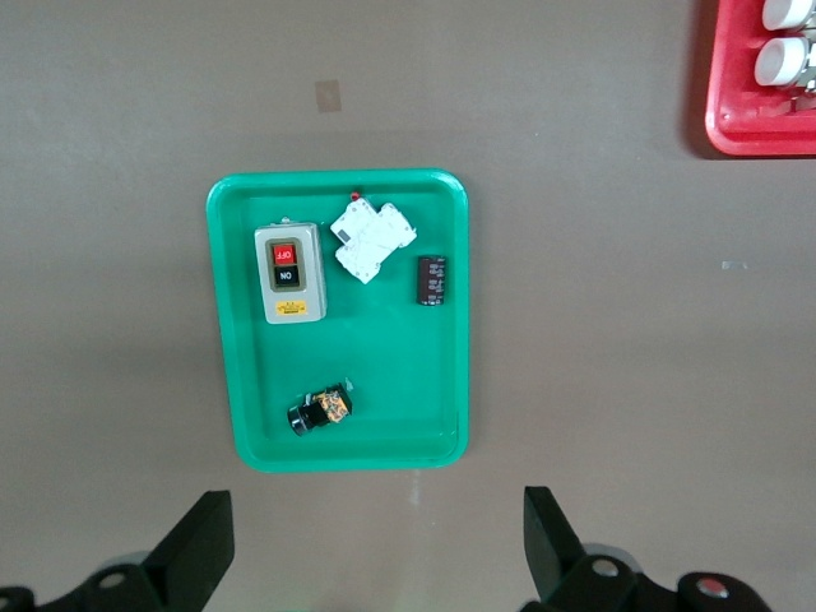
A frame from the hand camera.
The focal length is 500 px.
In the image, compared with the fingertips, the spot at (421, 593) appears lower.
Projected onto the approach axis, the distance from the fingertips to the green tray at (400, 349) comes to 40 centimetres.
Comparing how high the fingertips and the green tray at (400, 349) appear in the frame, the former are lower.
